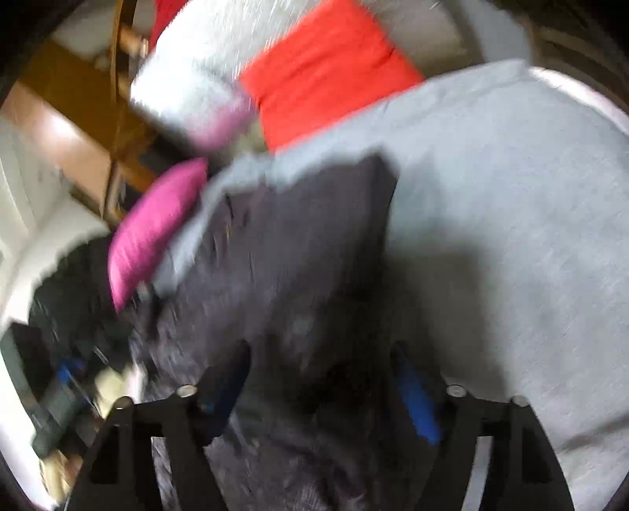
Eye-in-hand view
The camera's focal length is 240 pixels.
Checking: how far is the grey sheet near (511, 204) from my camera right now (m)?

0.123

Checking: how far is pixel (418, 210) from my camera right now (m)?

0.176

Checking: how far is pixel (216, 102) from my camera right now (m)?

0.593

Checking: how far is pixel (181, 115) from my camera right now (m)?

0.617

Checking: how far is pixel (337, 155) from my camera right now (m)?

0.307

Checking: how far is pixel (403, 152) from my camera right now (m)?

0.220

